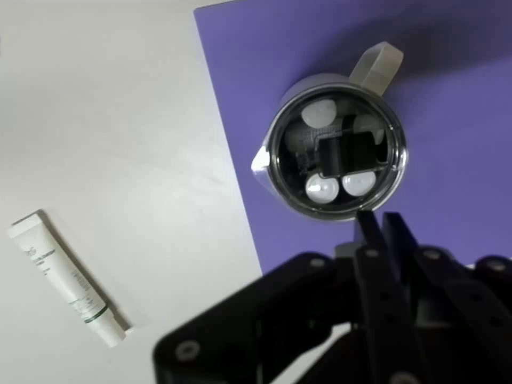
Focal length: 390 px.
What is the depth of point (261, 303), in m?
0.100
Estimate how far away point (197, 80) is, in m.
0.306
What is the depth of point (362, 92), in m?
0.214
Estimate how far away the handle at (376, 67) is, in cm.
22.9
